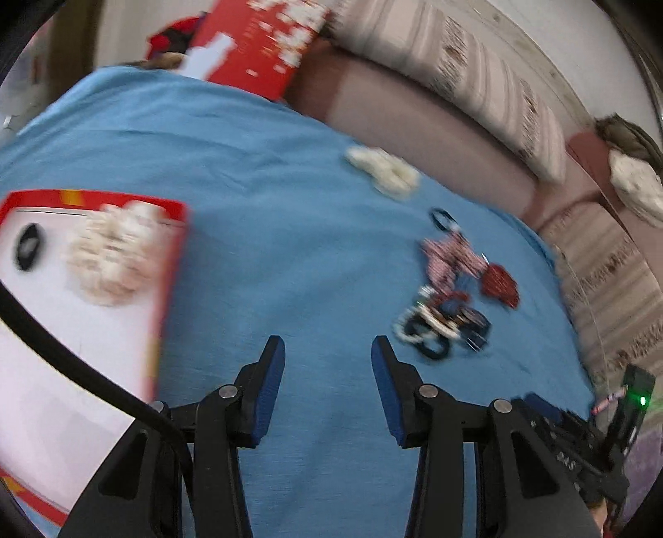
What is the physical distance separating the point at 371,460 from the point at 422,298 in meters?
0.18

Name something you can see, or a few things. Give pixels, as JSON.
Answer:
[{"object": "dark ring", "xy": [28, 246]}, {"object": "red-edged white tray", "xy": [90, 332]}]

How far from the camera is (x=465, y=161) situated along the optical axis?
505 mm

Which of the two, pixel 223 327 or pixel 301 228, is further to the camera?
pixel 301 228

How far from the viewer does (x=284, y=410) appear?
0.15 meters

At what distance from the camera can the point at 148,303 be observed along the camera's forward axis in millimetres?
140

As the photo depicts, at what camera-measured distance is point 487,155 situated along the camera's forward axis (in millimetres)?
490

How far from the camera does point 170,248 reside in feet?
0.52

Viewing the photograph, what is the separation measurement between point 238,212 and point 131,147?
19.2 cm

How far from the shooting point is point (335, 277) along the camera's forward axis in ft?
0.77

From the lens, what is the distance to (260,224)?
230mm

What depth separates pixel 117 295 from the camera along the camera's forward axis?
0.412 ft

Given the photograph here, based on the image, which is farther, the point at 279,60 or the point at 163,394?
the point at 279,60

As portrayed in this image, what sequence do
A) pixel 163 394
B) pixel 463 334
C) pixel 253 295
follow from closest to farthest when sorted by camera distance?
pixel 163 394 < pixel 253 295 < pixel 463 334

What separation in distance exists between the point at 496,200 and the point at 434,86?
0.36 metres

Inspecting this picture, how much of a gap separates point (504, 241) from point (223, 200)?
0.57m

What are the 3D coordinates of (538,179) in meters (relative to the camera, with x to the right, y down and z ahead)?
(0.625, -0.289, 0.528)

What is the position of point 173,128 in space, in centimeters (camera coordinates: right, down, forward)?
(-21.8, -20.6, 26.1)
